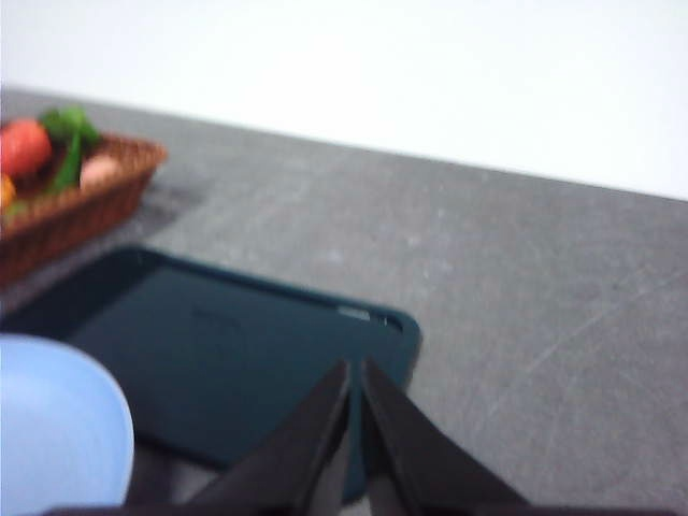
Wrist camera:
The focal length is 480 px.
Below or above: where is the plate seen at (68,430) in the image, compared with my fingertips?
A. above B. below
B
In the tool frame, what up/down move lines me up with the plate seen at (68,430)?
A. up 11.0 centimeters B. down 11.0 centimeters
B
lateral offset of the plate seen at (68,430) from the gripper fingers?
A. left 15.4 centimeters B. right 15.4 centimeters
A
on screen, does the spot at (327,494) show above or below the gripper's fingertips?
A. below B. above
A
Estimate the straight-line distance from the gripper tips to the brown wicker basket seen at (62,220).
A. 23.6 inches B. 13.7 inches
B
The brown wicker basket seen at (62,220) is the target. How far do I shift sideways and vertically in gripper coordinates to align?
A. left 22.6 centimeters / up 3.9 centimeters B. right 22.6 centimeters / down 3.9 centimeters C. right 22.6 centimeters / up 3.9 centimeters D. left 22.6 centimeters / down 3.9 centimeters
D
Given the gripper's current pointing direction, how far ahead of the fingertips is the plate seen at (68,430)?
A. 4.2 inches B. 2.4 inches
A
